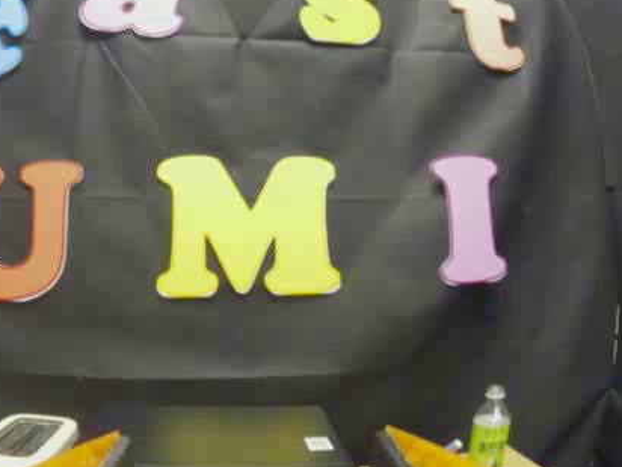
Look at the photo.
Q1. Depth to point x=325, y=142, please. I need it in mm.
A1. Close to 1002 mm.

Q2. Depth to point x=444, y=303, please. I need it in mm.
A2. Close to 951 mm.

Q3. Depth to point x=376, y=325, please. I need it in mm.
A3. Close to 911 mm.

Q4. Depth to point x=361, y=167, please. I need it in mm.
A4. Close to 1001 mm.

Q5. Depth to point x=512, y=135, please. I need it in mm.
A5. Close to 1058 mm.

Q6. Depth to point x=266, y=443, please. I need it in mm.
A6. Close to 516 mm.

